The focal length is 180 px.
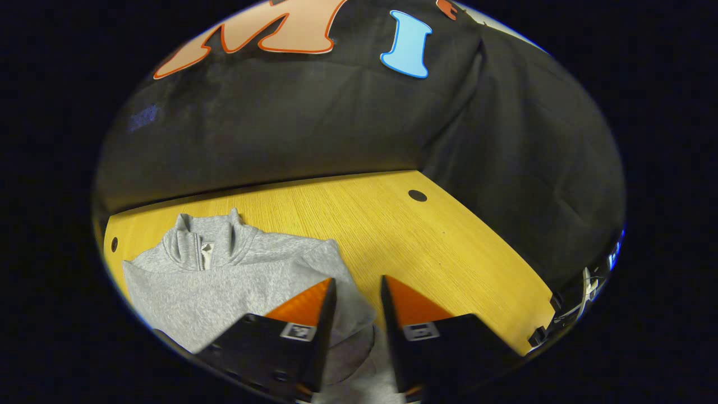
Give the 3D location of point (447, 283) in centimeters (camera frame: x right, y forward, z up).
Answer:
(14.0, 23.5, -13.9)

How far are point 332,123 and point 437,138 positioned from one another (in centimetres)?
33.8

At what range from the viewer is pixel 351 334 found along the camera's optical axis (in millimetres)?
138

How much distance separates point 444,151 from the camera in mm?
517

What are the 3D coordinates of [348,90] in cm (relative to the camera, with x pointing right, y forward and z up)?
(-2.1, 27.4, 24.8)

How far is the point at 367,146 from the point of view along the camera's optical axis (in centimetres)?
39.2

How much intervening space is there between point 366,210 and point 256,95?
0.313 meters

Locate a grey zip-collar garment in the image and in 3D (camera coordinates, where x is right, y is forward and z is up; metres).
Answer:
(224, 281), at (-0.170, 0.159, -0.109)

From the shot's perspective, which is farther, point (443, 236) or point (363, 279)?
point (443, 236)

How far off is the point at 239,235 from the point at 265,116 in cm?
22.1

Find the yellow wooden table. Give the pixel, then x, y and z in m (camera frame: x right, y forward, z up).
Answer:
(449, 246), at (0.173, 0.306, -0.089)

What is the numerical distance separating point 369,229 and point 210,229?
27.2 cm

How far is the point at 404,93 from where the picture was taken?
0.316 metres

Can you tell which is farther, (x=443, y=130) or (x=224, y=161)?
(x=443, y=130)

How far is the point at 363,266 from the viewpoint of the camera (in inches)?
9.40

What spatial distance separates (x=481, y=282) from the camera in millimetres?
241

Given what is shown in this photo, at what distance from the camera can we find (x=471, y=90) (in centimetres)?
33.3

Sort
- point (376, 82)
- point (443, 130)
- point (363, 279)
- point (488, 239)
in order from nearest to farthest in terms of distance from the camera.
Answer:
point (363, 279)
point (376, 82)
point (488, 239)
point (443, 130)

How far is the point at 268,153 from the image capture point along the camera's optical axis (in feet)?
0.953

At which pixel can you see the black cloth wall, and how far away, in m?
(314,129), 0.303 m
